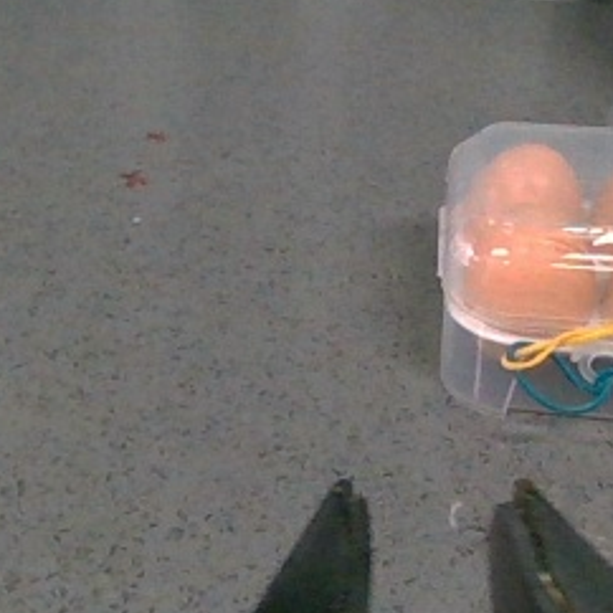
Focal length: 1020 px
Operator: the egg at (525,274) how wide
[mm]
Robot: 40 mm.
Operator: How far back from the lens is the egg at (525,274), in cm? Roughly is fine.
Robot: 31 cm.
